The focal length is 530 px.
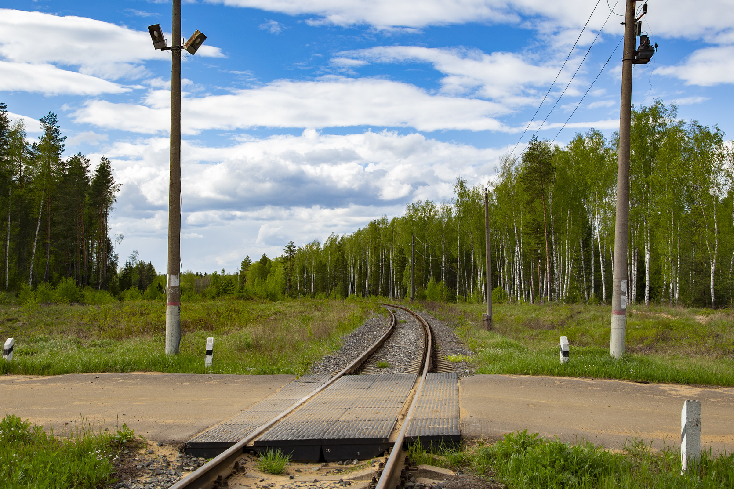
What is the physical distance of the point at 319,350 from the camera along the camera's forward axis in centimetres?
1448

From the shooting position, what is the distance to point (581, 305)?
32107mm

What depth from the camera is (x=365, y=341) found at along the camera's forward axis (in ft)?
59.8

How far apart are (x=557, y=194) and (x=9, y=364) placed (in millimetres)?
34136

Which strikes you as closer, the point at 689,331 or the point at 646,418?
the point at 646,418

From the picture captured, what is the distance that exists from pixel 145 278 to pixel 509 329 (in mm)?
65815

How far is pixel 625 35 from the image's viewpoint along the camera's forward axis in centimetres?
1196

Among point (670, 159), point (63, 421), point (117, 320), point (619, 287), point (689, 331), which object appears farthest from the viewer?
point (670, 159)

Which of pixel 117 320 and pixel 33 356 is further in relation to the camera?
pixel 117 320

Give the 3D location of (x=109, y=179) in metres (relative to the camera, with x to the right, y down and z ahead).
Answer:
(-25.45, -6.42, 53.37)

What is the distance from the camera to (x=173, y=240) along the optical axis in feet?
40.8

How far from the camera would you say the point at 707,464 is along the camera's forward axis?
494 centimetres

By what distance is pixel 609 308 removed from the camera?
28655 mm

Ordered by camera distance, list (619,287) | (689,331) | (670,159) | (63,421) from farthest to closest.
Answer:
(670,159) > (689,331) > (619,287) > (63,421)

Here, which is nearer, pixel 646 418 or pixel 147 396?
pixel 646 418

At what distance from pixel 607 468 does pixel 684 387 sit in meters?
6.10

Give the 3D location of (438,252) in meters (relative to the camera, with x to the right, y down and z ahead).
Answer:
(8.50, 0.98, 62.82)

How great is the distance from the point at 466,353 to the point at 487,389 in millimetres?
5922

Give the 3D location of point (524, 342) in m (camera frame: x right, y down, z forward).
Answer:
(5.37, 3.34, 18.09)

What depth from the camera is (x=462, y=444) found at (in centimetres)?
617

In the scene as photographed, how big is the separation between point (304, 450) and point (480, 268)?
48189mm

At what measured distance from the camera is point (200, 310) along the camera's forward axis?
28.3 meters

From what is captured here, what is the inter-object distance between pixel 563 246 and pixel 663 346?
24782mm
